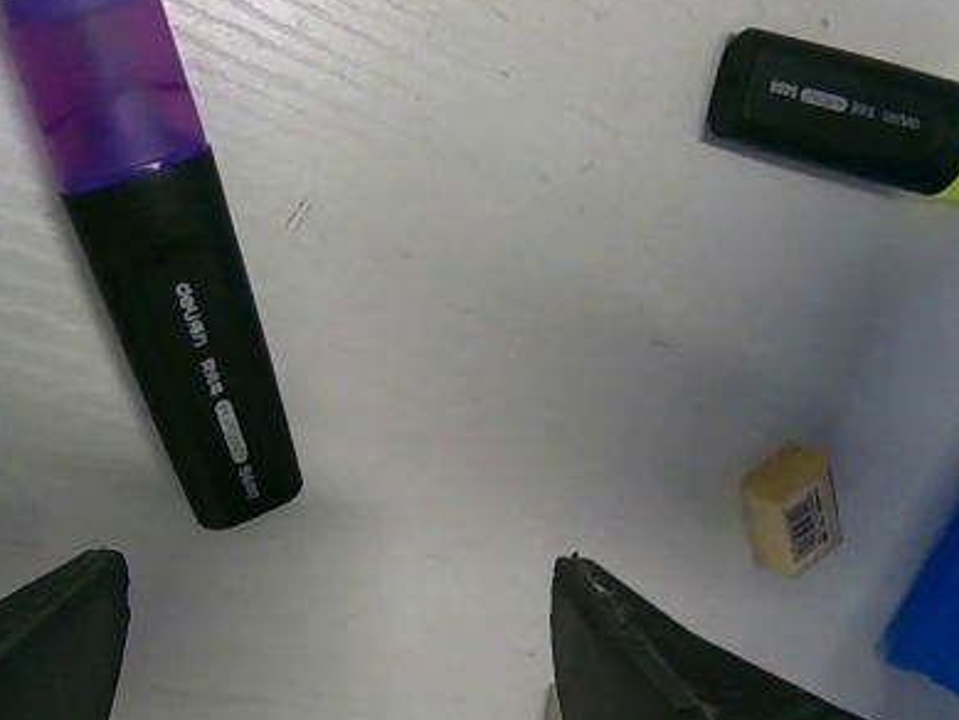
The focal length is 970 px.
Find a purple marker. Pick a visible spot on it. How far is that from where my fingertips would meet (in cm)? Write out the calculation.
Where the fingertips would meet: at (333, 574), depth ≈ 14.9 cm
Purple marker: at (87, 35), depth ≈ 15.4 cm
Ahead = object depth - fingertip depth = 15.4 - 14.9 = 0.5 cm
Right of the fingertips ≈ -4.0 cm
Down from the fingertips ≈ -8.6 cm
Distance = sqrt(ahead^2 + right^2 + down^2) = sqrt(0.5^2 + (-4.0)^2 + (-8.6)^2) = 9.5 cm
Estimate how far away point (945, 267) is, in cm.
27.7
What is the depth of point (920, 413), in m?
0.30
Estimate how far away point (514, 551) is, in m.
0.25
